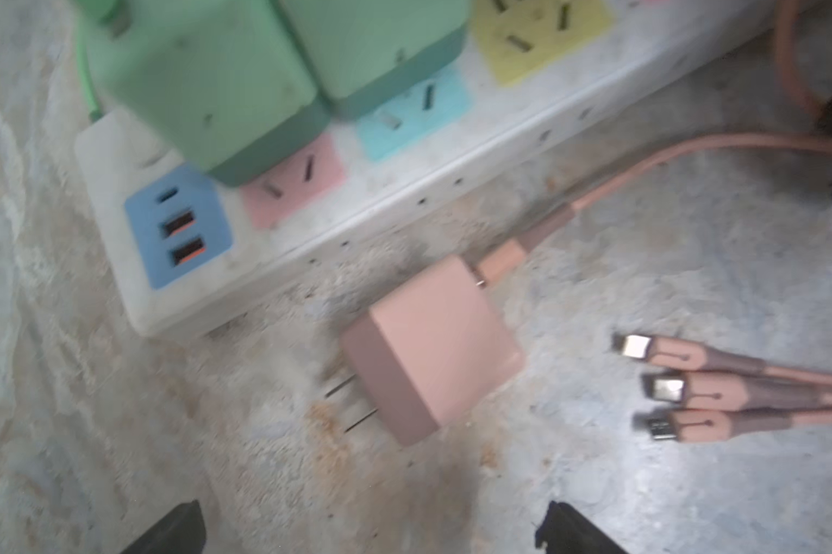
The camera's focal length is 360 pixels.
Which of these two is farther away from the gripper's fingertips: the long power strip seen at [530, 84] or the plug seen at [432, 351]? long power strip
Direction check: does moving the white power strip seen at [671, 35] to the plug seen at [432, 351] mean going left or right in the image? left
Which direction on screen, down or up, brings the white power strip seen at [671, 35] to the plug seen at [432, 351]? down
